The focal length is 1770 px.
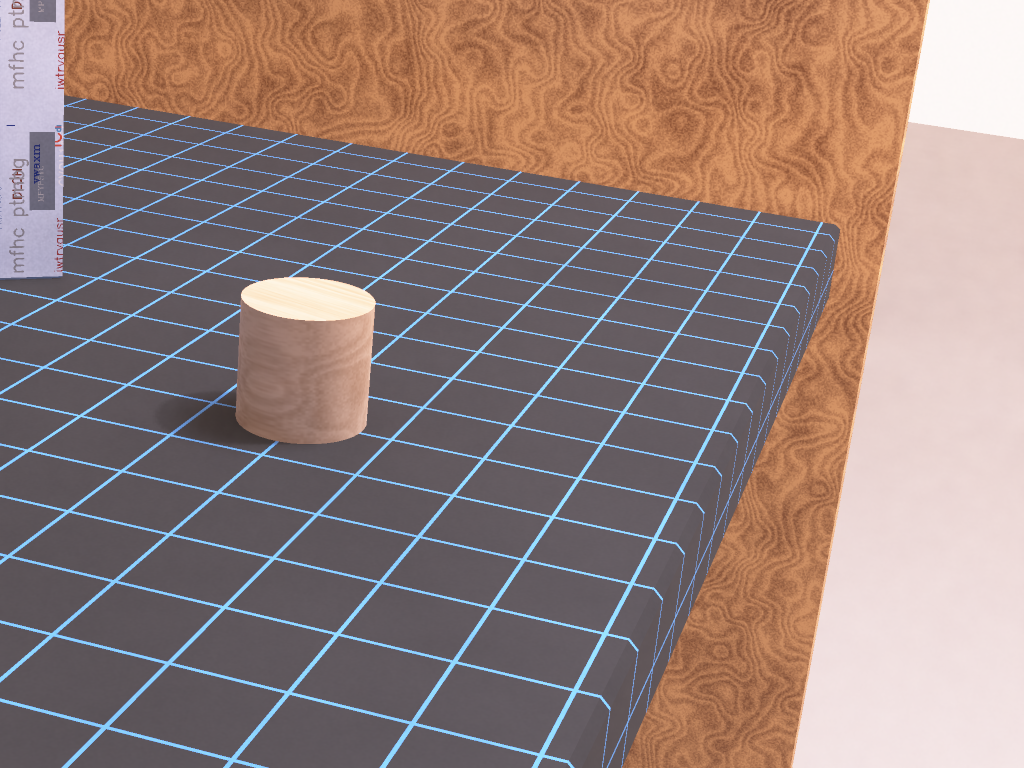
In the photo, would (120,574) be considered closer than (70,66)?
Yes

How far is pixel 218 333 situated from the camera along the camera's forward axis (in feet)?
1.530

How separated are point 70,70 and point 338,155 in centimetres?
25.5

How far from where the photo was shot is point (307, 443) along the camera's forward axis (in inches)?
15.89

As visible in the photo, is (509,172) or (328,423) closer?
(328,423)

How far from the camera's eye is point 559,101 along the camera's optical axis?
79.0cm

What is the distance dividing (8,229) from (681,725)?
49.5 cm

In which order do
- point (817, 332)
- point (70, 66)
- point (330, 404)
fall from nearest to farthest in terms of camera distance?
point (330, 404), point (817, 332), point (70, 66)

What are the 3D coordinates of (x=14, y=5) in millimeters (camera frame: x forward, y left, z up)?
(463, 130, 99)

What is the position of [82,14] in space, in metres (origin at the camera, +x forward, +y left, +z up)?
(0.843, 0.205, 0.176)

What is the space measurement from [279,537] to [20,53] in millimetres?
182

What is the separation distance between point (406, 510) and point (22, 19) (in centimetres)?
18.5

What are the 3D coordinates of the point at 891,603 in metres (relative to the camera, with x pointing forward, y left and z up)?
(2.035, -0.437, -0.253)

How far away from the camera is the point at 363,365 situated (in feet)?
1.333

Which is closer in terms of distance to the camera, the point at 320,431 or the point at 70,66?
the point at 320,431

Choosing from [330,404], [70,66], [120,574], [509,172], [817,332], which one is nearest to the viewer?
[120,574]

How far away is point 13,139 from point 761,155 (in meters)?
0.384

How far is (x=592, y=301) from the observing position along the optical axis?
1.715 feet

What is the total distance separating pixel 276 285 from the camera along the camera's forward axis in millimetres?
413

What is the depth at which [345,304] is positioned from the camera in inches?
15.97

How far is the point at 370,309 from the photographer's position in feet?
1.325

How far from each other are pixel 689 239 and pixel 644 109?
7.77 inches

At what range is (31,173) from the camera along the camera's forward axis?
48.1 cm
